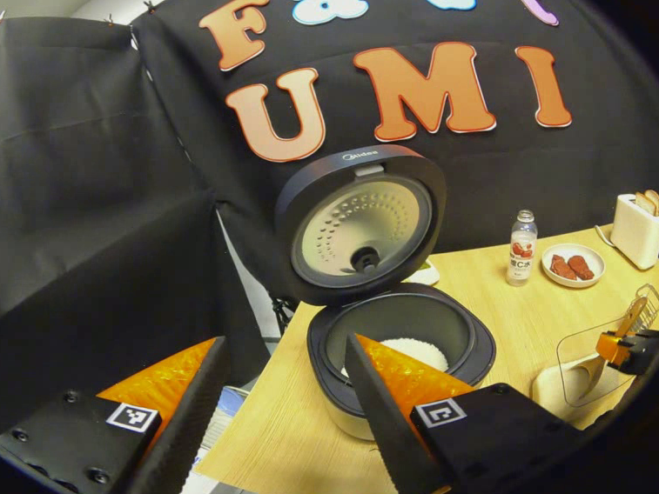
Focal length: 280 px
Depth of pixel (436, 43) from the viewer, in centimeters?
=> About 50.9 centimeters
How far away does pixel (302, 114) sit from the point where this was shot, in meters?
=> About 0.729 meters
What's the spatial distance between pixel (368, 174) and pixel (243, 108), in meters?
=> About 0.712 meters
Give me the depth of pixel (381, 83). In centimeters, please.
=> About 62.1 centimeters
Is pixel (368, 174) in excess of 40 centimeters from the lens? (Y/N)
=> N
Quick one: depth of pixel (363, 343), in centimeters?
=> About 14.4 centimeters
